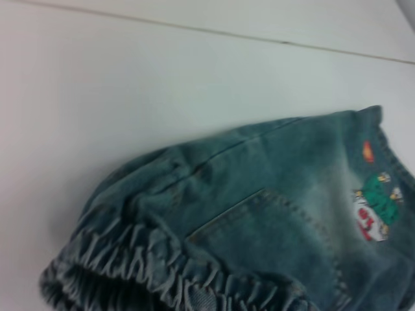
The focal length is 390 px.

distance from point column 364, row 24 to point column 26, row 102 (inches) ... 23.9
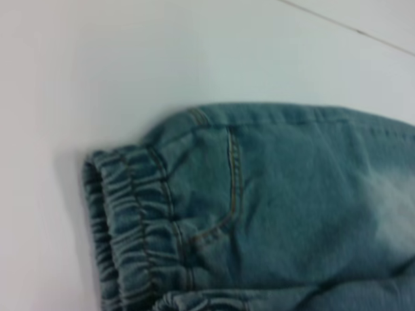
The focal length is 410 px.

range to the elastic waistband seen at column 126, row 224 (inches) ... 9.0
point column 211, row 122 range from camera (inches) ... 11.9
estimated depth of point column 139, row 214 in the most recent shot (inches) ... 9.3
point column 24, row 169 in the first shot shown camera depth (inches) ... 10.1
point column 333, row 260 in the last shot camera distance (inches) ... 12.6
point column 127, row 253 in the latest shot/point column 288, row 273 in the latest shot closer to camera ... point column 127, row 253 in the latest shot
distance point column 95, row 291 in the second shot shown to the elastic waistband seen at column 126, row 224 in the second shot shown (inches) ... 1.5
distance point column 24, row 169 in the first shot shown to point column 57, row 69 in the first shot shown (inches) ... 3.5
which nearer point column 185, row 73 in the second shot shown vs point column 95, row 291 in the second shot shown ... point column 95, row 291 in the second shot shown
